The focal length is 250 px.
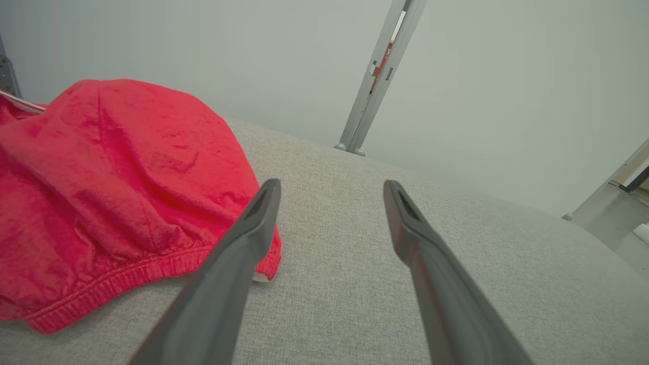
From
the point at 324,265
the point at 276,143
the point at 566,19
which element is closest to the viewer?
the point at 324,265

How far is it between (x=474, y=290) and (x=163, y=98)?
0.272 m

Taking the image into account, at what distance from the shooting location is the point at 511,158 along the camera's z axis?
833 millimetres

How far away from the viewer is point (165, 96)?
23.2cm

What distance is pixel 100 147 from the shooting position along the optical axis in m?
0.171

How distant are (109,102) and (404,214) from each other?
0.726ft

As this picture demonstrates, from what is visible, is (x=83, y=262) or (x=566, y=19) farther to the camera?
(x=566, y=19)

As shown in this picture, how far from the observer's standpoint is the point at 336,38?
63.2 centimetres

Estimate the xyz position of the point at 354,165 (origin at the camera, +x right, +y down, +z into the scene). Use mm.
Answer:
(51, -17, 424)

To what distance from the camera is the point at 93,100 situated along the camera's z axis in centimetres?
17.4

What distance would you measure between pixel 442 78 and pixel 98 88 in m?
0.744

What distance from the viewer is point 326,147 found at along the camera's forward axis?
0.465 metres

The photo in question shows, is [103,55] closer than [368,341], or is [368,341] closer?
[368,341]

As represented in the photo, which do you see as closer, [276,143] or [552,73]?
[276,143]

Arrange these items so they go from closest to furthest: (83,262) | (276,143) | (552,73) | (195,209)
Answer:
(83,262), (195,209), (276,143), (552,73)

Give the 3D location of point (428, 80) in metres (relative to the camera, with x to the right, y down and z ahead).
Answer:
(0.294, -0.264, 0.693)

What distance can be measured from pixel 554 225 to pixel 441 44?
0.501 m

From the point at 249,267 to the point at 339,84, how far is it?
0.687m

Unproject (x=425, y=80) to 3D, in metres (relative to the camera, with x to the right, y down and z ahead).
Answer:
(0.285, -0.264, 0.693)

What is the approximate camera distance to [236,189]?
0.233 metres

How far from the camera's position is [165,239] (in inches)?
6.76

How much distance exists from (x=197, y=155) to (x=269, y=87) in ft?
1.715

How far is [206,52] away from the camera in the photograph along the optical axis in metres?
0.647
